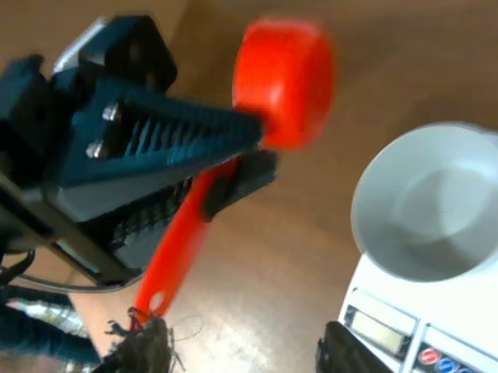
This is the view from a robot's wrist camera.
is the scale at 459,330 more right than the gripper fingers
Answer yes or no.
Yes.
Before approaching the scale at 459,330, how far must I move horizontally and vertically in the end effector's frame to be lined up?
16.0 centimetres right and 14.8 centimetres down.
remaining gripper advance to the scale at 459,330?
15.8 centimetres.
